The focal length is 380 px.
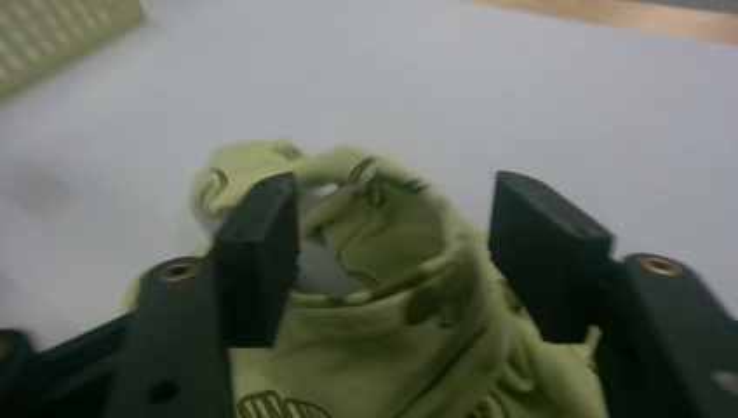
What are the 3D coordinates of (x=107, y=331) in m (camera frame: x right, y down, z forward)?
(-0.046, 0.021, 0.066)

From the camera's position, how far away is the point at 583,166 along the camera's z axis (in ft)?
0.74

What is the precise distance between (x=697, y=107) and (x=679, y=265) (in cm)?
25.6

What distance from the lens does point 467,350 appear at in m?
0.13

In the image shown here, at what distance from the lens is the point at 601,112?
0.26 metres

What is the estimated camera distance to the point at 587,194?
213mm

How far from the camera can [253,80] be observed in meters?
0.32

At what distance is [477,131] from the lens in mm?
255

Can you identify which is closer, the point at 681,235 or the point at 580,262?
the point at 580,262

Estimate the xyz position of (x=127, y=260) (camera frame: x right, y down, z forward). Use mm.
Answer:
(-138, 29, 215)

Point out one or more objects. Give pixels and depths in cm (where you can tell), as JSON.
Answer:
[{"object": "cloth", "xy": [392, 288]}, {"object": "basket", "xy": [61, 35], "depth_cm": 34.8}]

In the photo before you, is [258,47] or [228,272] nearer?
[228,272]

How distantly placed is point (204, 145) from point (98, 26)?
0.22 metres

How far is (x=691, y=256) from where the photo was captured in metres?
0.18

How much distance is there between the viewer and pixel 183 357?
0.05 meters

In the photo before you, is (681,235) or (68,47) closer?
(681,235)

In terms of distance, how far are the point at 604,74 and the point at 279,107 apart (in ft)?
0.81

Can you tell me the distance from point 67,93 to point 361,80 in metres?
0.26
